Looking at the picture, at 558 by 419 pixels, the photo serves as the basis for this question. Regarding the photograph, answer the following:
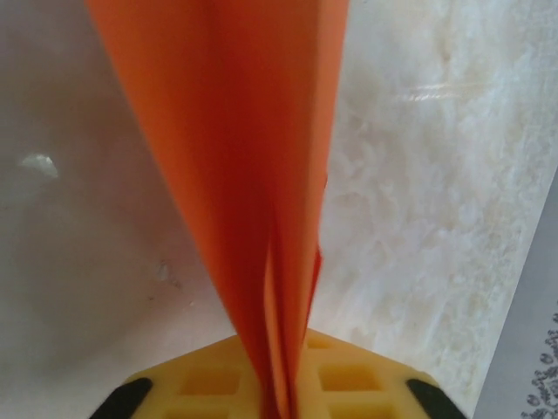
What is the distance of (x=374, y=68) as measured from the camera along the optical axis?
0.506 ft

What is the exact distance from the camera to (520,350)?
505mm

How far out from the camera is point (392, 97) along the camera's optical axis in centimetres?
17.0

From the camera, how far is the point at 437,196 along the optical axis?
232 millimetres

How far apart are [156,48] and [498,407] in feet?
2.039

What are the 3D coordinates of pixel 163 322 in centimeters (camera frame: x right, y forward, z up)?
(-3.7, 11.0, -3.5)

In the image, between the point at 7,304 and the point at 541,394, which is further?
the point at 541,394

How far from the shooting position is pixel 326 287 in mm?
166

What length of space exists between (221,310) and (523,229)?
0.468 m

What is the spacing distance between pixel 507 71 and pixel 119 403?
13.23 inches

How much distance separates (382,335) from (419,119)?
0.447 feet

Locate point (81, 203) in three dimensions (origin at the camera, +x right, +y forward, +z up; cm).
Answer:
(-5.0, 8.6, 0.2)

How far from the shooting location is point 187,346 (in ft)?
0.386

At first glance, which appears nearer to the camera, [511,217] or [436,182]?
[436,182]

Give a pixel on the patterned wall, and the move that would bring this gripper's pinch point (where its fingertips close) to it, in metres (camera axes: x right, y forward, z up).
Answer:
(536, 384), offset (0.363, 0.386, -0.206)

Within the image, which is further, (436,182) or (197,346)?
(436,182)

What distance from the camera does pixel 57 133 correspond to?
7.9 centimetres

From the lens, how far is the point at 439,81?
199 millimetres
